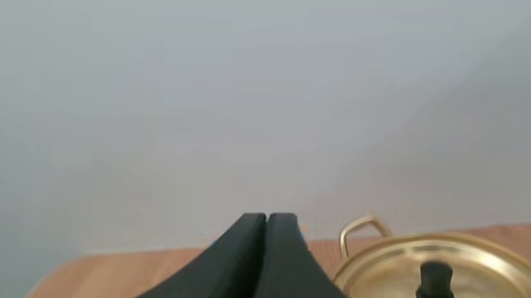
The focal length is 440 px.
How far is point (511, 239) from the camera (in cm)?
50.5
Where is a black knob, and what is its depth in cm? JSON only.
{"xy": [435, 292], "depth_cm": 31.3}
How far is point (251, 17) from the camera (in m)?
0.452
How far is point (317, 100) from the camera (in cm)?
48.3
